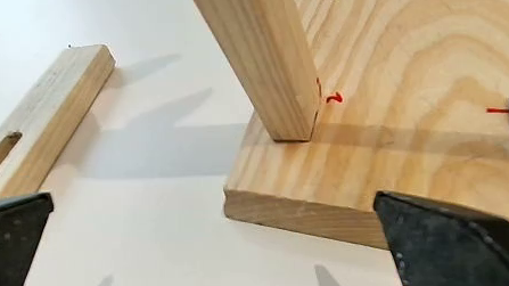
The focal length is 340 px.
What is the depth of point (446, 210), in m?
0.071
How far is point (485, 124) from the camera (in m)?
0.138
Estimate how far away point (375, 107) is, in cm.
15.6
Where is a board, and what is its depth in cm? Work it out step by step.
Pixel: (18, 156)
Edge pixels: (9, 118), (58, 156)
Size in pixels = √((58 - 9)² + (156 - 118)²) = 62 px
Actual size ≈ 3.7 cm
Depth = focal length · actual size / size in pixels = 340 · 3.7 / 62 = 20.3 cm
